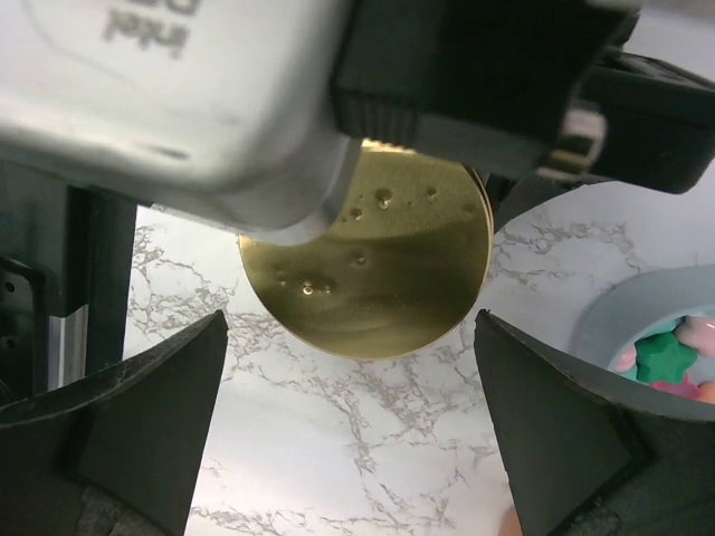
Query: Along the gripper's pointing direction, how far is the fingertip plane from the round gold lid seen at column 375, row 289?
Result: Still 0.007 m.
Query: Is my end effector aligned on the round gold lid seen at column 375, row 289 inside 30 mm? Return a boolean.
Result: true
